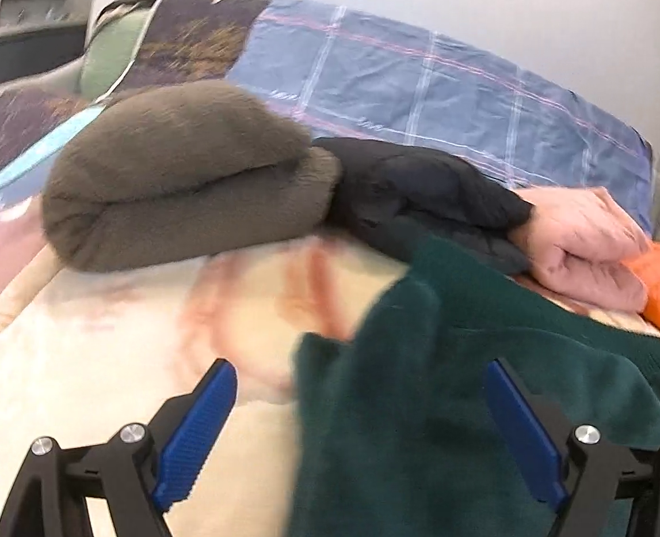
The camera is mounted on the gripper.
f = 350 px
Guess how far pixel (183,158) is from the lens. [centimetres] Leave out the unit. 24.2
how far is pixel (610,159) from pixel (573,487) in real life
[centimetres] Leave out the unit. 132.6
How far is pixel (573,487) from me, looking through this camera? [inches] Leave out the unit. 1.9
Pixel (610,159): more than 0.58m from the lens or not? Yes
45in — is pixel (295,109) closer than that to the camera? Yes
